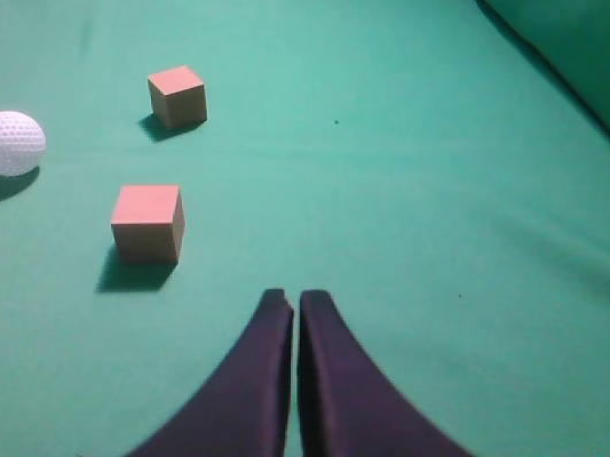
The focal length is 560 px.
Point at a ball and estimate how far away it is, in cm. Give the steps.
Pixel: (9, 143)
Edges: (10, 111), (10, 176)
Apparent size = 176 − 111 = 65 px
True size ≈ 3.8 cm
Distance = focal length × true size ÷ apparent size = 560 × 3.8 ÷ 65 = 32.7 cm
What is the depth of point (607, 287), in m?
0.286
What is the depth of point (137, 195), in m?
0.288
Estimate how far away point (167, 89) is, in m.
0.376
